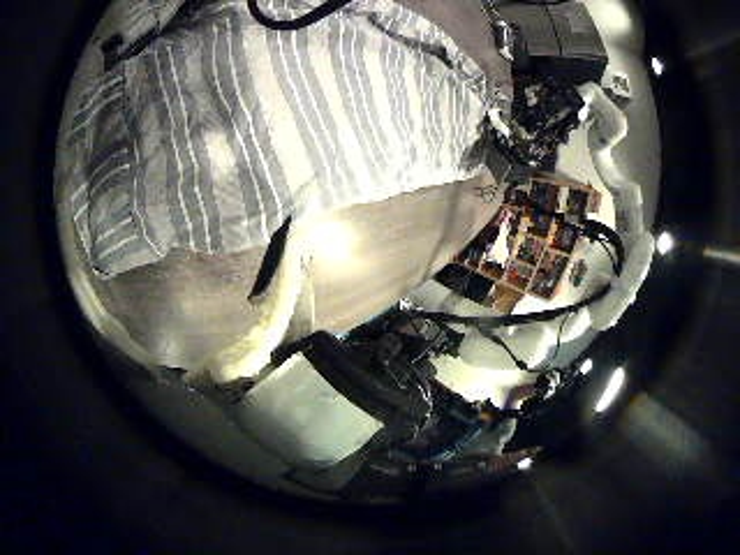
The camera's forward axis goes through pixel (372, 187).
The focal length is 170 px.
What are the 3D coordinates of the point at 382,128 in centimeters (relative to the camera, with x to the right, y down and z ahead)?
(1.1, -6.7, 19.5)

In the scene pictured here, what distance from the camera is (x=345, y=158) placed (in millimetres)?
168

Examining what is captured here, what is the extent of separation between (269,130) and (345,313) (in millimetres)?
284

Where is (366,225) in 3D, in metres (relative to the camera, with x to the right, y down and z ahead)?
(-0.009, 0.053, 0.237)

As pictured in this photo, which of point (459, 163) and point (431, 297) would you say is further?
point (431, 297)

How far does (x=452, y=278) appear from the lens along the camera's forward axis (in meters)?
2.01

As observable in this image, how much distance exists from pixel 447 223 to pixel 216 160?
417 mm

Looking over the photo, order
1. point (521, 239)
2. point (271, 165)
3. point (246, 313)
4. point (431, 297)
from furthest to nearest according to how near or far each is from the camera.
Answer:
point (521, 239), point (431, 297), point (246, 313), point (271, 165)

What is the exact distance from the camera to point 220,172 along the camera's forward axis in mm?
100

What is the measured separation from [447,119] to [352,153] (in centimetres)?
20.9

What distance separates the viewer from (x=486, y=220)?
60.3 cm

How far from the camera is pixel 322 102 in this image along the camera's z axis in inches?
5.54

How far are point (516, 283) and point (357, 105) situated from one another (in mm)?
2906

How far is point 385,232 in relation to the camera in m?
0.26

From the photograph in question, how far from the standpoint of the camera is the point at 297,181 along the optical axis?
136mm

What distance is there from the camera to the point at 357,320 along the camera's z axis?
0.877ft

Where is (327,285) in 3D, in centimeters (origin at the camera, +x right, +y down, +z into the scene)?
(-6.2, 13.5, 21.6)

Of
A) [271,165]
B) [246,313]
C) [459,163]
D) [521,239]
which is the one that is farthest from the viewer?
[521,239]

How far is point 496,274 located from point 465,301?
242.2 centimetres

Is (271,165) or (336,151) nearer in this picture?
(271,165)

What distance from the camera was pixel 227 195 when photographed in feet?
0.34

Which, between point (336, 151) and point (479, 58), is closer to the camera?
point (336, 151)

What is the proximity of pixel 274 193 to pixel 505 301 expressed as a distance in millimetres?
3030
